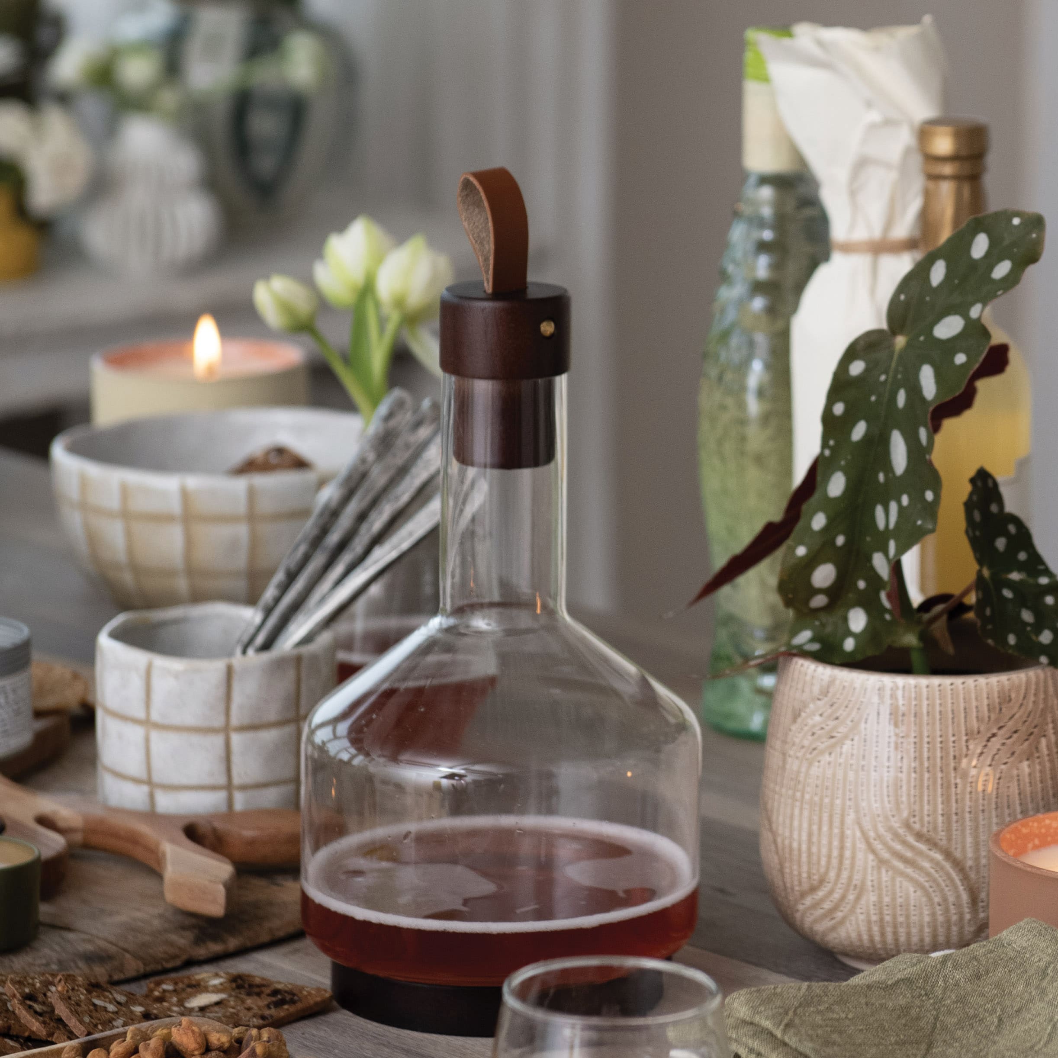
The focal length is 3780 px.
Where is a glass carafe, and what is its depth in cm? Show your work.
Position in the image: (497, 731)
Opposite edges: (476, 1031), (511, 181)
Span in pixels = √((511 − 476)² + (1031 − 181)²) = 851 px
Actual span ≈ 29.2 cm
Distance from the camera = focal length × actual span / span in pixels = 3780 × 29.2 / 851 = 129.7 cm
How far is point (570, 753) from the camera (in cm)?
130.0
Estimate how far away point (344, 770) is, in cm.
129.3
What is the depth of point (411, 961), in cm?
128.5
